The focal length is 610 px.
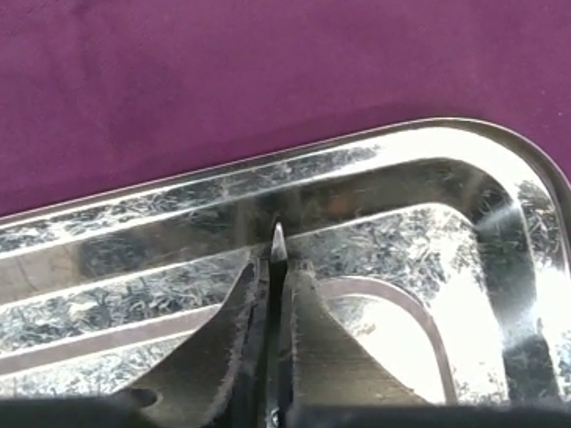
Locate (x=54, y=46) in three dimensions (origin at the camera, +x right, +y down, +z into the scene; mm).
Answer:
(-54, -39, 143)

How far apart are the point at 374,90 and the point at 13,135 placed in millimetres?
87

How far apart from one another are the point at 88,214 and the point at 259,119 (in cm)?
4.7

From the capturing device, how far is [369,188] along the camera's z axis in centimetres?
14.6

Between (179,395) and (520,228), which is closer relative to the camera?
(179,395)

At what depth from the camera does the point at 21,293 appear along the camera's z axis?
152mm

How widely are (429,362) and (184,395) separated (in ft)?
0.31

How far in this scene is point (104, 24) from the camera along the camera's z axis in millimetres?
142

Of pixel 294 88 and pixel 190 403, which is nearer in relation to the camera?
pixel 190 403

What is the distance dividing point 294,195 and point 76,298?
0.192 feet

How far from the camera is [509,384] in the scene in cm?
15.4

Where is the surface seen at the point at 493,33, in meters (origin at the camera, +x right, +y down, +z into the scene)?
(0.050, -0.043, 0.142)

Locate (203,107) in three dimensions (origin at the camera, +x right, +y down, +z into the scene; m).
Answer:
(-0.020, -0.026, 0.146)

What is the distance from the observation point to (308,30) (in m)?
0.14

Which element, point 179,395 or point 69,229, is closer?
point 179,395

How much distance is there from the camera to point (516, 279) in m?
0.15

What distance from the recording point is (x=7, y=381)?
157 mm

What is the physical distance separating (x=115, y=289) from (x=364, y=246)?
0.06 m

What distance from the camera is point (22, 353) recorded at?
0.15m

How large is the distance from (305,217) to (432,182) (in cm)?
3.2

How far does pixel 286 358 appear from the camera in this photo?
0.09 metres
